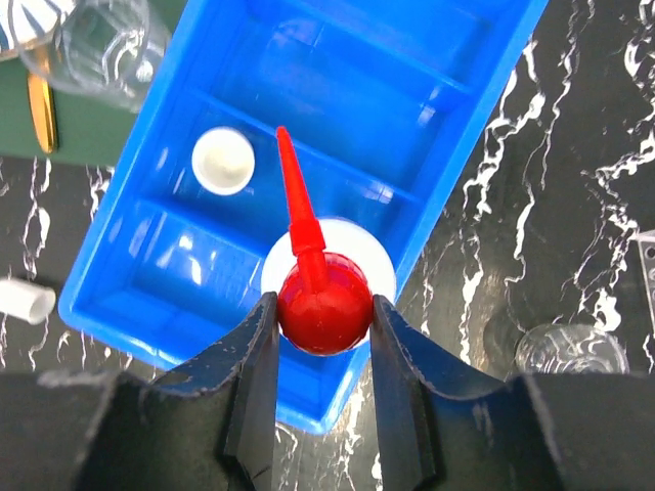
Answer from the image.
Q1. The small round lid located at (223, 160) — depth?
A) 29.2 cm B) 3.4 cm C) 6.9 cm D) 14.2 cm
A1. A) 29.2 cm

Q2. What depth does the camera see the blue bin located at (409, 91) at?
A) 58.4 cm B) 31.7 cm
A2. B) 31.7 cm

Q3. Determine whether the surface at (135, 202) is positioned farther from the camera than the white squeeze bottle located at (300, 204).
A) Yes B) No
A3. A) Yes

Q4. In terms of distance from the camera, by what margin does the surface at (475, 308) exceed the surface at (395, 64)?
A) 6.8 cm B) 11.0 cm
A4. A) 6.8 cm

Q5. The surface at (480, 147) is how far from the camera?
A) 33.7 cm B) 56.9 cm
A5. A) 33.7 cm

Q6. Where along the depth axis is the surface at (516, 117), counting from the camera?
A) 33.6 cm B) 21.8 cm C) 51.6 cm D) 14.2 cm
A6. A) 33.6 cm

